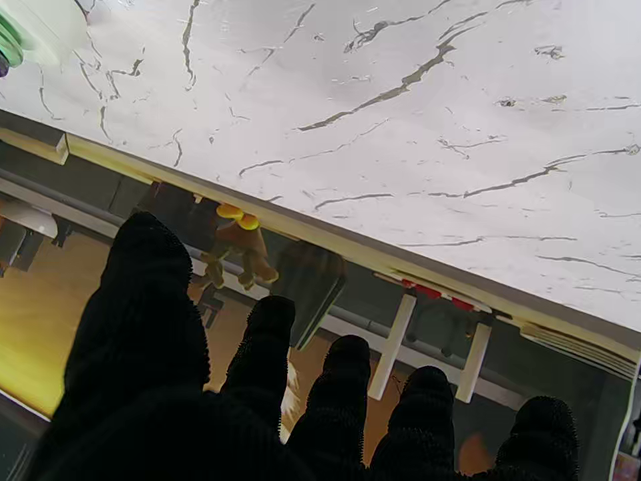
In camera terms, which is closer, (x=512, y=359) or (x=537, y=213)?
(x=537, y=213)

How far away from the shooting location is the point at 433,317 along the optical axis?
616 millimetres

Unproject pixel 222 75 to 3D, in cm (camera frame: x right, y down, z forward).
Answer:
(-5.9, -9.9, 22.2)

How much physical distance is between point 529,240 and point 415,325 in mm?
398

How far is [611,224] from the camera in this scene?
0.19 meters

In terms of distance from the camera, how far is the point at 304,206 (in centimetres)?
38.8

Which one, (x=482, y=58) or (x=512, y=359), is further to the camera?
(x=512, y=359)

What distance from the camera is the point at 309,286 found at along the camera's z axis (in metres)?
0.66

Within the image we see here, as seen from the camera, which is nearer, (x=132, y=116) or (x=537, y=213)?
(x=537, y=213)

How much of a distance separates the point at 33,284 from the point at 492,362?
0.89 metres

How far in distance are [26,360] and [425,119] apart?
88.8 cm

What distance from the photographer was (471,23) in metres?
0.12

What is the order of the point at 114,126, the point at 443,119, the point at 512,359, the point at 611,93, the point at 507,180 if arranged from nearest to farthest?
the point at 611,93, the point at 443,119, the point at 507,180, the point at 114,126, the point at 512,359

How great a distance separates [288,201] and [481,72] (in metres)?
0.27

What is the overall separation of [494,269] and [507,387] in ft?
1.19

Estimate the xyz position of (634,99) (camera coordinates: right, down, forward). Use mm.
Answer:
(109, -49, 125)

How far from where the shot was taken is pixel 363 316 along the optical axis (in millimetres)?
635

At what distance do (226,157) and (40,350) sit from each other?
2.186 feet

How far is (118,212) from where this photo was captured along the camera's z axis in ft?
2.51

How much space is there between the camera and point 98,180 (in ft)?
2.57

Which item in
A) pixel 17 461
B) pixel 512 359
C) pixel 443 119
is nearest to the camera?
pixel 443 119

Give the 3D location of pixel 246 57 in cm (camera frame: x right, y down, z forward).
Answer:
(-3.9, -9.7, 19.6)

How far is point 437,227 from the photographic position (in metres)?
0.29
